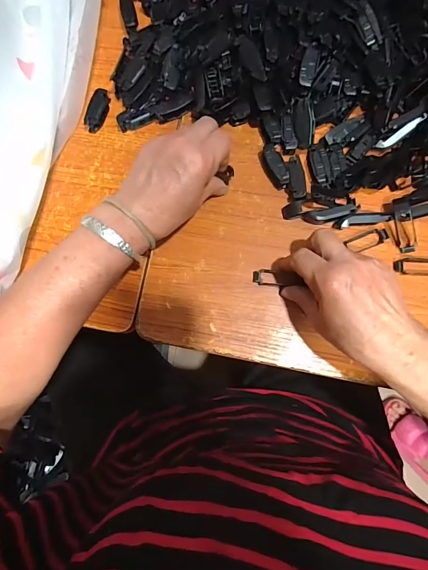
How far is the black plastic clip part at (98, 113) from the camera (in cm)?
39.5
